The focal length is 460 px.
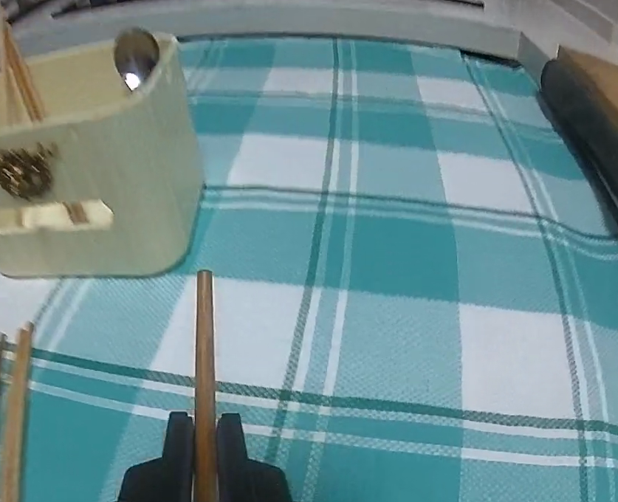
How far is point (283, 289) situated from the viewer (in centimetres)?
28.4

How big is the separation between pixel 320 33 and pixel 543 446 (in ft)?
1.875

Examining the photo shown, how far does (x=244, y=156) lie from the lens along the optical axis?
388 millimetres

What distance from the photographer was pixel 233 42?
0.588 metres

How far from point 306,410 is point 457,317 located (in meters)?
0.112

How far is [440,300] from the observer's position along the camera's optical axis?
10.98 inches

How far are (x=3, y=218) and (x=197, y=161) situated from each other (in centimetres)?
14.7

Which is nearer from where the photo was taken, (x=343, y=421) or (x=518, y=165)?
(x=343, y=421)

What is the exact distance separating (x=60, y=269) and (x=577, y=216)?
0.418m

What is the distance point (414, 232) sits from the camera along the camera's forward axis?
32.1 centimetres

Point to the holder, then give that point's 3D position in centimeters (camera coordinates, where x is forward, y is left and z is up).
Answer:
[91, 179], at (22.8, 11.8, 4.2)

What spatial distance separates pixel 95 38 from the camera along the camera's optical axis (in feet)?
1.985

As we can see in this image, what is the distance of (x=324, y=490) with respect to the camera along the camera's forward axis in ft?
0.642

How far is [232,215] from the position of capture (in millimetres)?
333

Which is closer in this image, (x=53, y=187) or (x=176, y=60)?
(x=53, y=187)

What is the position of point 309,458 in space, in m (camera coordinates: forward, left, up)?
(0.207, -0.003, -0.101)

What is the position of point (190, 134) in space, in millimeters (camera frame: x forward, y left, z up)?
(310, 81, 84)

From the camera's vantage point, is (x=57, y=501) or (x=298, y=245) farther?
(x=298, y=245)

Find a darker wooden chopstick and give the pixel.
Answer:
(204, 340)
